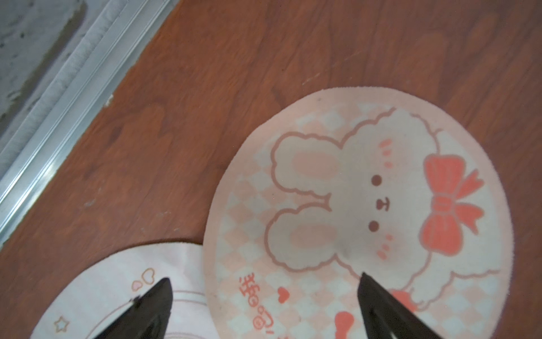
Determine the displacement, expressed in the gripper frame, that brings the fingertips to the pink coaster seen at (360, 185).
A) left by 5.4 cm, down by 3.3 cm, forward by 3.2 cm
B) right by 5.4 cm, down by 3.3 cm, forward by 3.2 cm
C) right by 5.4 cm, up by 3.3 cm, forward by 3.2 cm
D) left by 5.4 cm, up by 3.3 cm, forward by 3.2 cm
C) right by 5.4 cm, up by 3.3 cm, forward by 3.2 cm

